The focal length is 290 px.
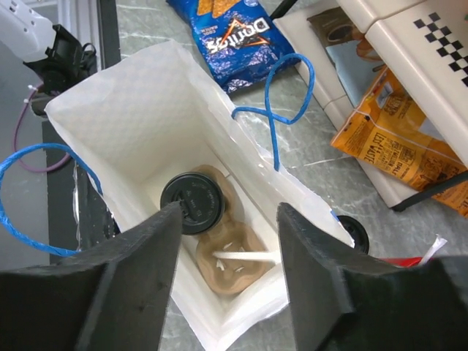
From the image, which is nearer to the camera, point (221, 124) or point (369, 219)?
point (221, 124)

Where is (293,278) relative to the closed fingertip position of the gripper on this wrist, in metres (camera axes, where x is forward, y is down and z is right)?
(-0.039, 0.022, 0.026)

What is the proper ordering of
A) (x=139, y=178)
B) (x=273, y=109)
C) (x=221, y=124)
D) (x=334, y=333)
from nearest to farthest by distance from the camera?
(x=334, y=333), (x=221, y=124), (x=139, y=178), (x=273, y=109)

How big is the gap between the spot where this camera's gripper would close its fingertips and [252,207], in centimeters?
39.0

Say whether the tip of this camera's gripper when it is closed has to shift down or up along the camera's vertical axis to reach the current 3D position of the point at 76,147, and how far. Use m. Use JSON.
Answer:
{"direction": "up", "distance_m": 0.045}

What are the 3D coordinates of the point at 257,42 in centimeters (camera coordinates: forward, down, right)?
(58.8, -27.1, 3.8)

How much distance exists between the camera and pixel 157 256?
0.355ft

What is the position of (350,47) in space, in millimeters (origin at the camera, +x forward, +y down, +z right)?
(572, -254, 223)

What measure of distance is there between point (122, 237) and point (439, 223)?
1.961 feet

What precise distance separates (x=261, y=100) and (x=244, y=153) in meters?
0.31

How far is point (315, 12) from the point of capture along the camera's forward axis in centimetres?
62.4

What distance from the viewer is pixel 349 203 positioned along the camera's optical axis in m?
0.54

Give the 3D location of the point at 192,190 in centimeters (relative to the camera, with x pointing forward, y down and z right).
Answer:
(39.7, 2.3, -6.4)

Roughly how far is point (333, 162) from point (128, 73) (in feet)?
1.32

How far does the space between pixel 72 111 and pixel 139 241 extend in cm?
26.1

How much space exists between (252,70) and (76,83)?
335mm

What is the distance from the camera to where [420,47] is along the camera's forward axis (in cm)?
36.5

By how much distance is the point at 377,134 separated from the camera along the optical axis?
517mm

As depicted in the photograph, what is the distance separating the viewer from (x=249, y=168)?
353 mm

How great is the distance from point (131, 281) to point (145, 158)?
386mm

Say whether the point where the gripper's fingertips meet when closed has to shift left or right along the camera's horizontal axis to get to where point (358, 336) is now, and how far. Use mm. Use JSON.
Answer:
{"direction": "right", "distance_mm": 29}

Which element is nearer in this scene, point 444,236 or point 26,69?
point 444,236

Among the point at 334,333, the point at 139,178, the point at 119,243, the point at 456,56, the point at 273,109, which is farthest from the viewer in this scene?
the point at 273,109

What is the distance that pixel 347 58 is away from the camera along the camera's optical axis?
1.877 ft

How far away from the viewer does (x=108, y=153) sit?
36.8 centimetres

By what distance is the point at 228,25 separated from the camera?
60.3cm

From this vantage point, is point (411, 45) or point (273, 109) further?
point (273, 109)
